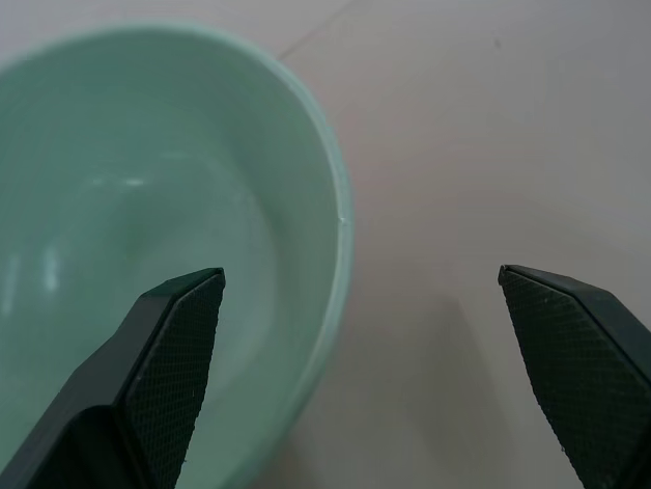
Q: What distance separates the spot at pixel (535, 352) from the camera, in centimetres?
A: 8.7 cm, roughly.
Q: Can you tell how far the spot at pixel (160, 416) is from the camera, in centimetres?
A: 6.5 cm or so.
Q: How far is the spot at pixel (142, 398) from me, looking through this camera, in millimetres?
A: 60 mm, roughly.
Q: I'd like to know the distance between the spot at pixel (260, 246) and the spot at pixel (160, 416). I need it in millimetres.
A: My estimate is 79 mm.
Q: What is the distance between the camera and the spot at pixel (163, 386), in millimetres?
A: The camera is 66 mm from the spot at pixel (163, 386).
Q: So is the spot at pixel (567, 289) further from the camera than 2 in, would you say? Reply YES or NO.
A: YES
